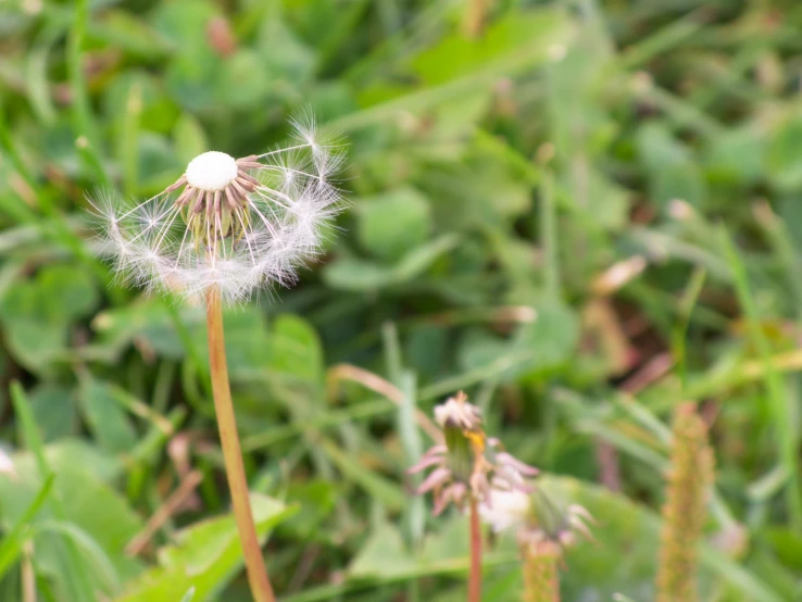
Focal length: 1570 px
Query: How long is the dandelion seed at [227, 221] please, in m? Number only.
Result: 0.038
Query: Tell me the distance from the camera to the dandelion seed at [227, 221]. (Unit: m) Number only.
Result: 0.244
